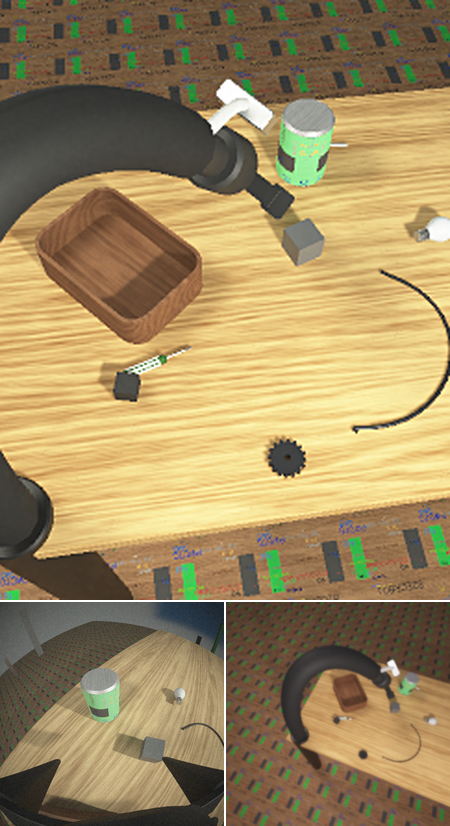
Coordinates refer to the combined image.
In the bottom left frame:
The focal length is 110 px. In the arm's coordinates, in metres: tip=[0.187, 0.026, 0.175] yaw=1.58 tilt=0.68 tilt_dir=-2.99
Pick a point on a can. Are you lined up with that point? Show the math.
Can: at (101, 693)
Going straight down, the gripper lands at: (115, 769)
Gap right in the picture ≈ -0.014 m
Gap up in the picture ≈ 0.111 m
Picture right, in the arm's axes = (cos(yaw), sin(yaw)) = (cos(1.58), sin(1.58)) = (-0.009, 1.000)
Picture up, in the arm's axes = (-sin(yaw), cos(yaw)) = (-1.000, -0.009)
Move = gap right · picture right + gap up · picture up = -0.014 · (-0.009, 1.000) + 0.111 · (-1.000, -0.009) = (-0.111, -0.015) m
New position = tip + move = (0.187, 0.026) + (-0.111, -0.015) = (0.076, 0.011) m
Length of the move = √((-0.111)² + (-0.015)²) = 0.112 m
Lined up (within 0.02 m)? 0.112 ≥ 0.02, so no
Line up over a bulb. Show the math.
Bulb: at (179, 695)
Going straight down, the gripper lands at: (115, 769)
Gap right in the picture ≈ 0.193 m
Gap up in the picture ≈ 0.165 m
Picture right, in the arm's axes = (cos(yaw), sin(yaw)) = (cos(1.58), sin(1.58)) = (-0.009, 1.000)
Picture up, in the arm's axes = (-sin(yaw), cos(yaw)) = (-1.000, -0.009)
Move = gap right · picture right + gap up · picture up = 0.193 · (-0.009, 1.000) + 0.165 · (-1.000, -0.009) = (-0.167, 0.192) m
New position = tip + move = (0.187, 0.026) + (-0.167, 0.192) = (0.020, 0.218) m
Length of the move = √((-0.167)² + 0.192²) = 0.254 m
Lined up before moving (within 0.02 m)? 0.254 ≥ 0.02, so no
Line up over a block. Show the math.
Block: at (152, 750)
Going straight down, the gripper lands at: (115, 769)
Gap right in the picture ≈ 0.071 m
Gap up in the picture ≈ 0.026 m
Picture right, in the arm's axes = (cos(yaw), sin(yaw)) = (cos(1.58), sin(1.58)) = (-0.009, 1.000)
Picture up, in the arm's axes = (-sin(yaw), cos(yaw)) = (-1.000, -0.009)
Move = gap right · picture right + gap up · picture up = 0.071 · (-0.009, 1.000) + 0.026 · (-1.000, -0.009) = (-0.027, 0.071) m
New position = tip + move = (0.187, 0.026) + (-0.027, 0.071) = (0.160, 0.097) m
Length of the move = √((-0.027)² + 0.071²) = 0.076 m
Lined up before moving (within 0.02 m)? 0.076 ≥ 0.02, so no
